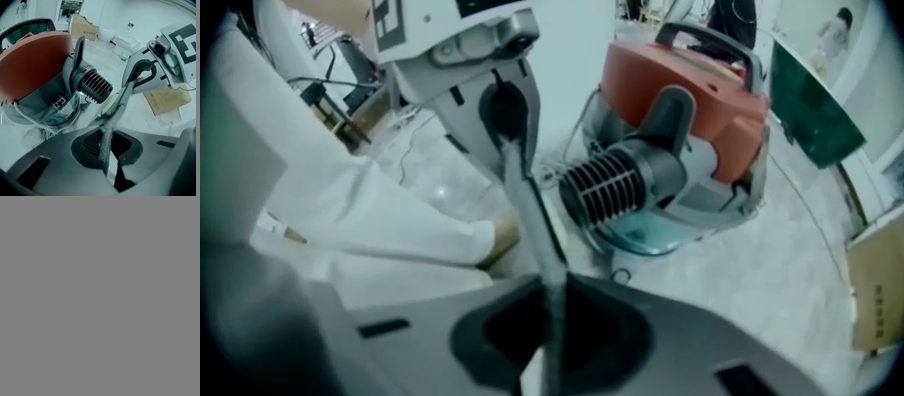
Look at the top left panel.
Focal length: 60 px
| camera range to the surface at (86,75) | 10 cm. |
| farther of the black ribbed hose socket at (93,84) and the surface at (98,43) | The surface at (98,43). |
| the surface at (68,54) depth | 9 cm. |
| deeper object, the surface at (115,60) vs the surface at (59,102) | The surface at (115,60). |
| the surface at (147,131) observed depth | 51 cm. |
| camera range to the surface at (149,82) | 8 cm. |
